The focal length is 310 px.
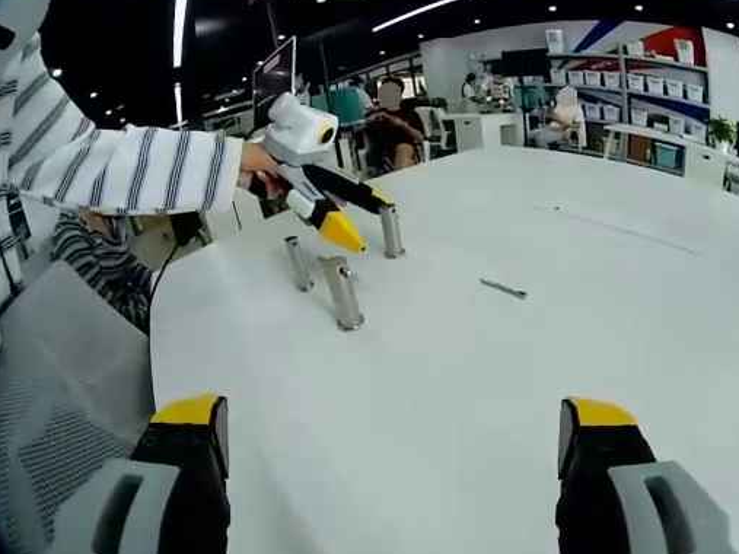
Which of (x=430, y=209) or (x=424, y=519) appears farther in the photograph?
(x=430, y=209)

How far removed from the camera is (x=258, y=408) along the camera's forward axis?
0.208 meters

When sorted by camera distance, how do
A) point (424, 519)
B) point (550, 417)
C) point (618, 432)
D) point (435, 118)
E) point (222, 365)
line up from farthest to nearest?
point (435, 118), point (222, 365), point (550, 417), point (424, 519), point (618, 432)

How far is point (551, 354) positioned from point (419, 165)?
2.486ft

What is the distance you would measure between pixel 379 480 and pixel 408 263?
25.4 cm

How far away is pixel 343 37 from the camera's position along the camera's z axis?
1544 mm

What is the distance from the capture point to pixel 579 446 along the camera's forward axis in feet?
0.220

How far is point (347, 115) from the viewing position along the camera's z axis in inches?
68.90

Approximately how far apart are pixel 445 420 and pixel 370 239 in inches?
12.06

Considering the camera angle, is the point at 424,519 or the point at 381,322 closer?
the point at 424,519

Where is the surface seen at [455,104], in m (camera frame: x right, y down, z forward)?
(1.517, -3.069, 4.745)

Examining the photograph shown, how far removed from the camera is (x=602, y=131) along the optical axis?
3.364m

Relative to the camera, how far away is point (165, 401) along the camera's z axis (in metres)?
0.220

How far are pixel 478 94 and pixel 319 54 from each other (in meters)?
3.571

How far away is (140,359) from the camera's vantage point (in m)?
0.284

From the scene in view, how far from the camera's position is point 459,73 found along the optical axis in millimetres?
4687

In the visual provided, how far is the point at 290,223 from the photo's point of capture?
57.8 cm

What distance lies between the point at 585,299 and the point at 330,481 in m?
0.260

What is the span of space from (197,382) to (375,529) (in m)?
0.201

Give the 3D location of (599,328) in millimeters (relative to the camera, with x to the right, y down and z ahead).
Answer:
(192, 45, 205)

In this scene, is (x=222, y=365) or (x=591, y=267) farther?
(x=591, y=267)

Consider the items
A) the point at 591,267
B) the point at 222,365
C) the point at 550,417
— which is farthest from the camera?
the point at 591,267

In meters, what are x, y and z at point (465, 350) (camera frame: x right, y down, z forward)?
(0.074, 0.057, 0.225)
